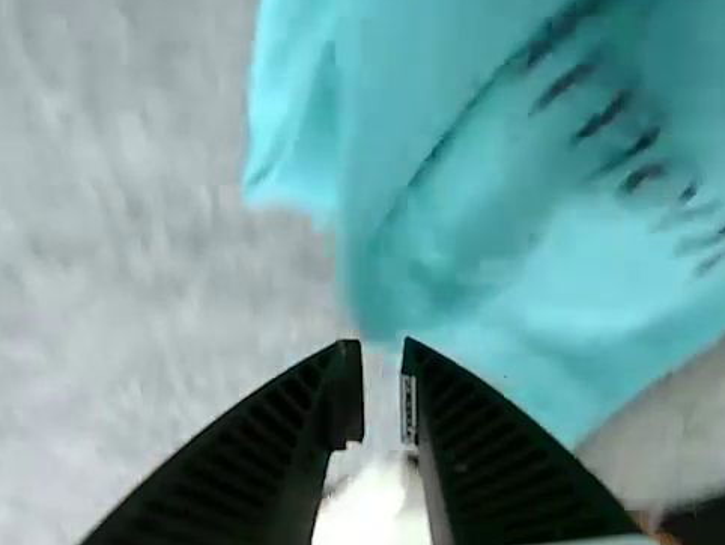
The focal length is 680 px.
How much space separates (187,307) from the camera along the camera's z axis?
176 mm

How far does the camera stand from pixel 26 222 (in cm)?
15.3

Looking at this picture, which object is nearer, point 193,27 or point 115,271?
point 193,27

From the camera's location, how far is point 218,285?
0.172m

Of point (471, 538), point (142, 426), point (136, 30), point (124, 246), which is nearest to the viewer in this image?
point (471, 538)

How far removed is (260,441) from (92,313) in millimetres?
88

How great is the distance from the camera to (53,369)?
18.6 centimetres

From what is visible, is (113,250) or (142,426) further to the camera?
(142,426)

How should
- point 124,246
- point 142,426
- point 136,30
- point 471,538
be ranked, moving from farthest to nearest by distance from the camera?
point 142,426, point 124,246, point 136,30, point 471,538

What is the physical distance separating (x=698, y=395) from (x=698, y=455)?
0.043 metres

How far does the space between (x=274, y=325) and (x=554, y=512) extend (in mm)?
111

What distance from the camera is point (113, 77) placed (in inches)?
5.13

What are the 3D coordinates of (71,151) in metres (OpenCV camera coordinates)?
(-0.059, -0.024, 0.140)

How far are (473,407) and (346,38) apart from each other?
0.064m

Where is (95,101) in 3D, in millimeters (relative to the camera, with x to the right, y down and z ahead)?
(-51, -33, 133)

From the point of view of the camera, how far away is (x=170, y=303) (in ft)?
0.572

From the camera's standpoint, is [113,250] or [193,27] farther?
[113,250]

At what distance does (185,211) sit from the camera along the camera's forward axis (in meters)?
0.153

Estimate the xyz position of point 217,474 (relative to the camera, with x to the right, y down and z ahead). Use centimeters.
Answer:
(-2.0, 2.8, 9.6)

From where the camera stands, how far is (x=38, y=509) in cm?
23.8

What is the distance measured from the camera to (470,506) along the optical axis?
8.8 cm

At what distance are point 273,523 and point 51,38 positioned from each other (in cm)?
9.4

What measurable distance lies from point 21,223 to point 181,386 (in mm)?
65
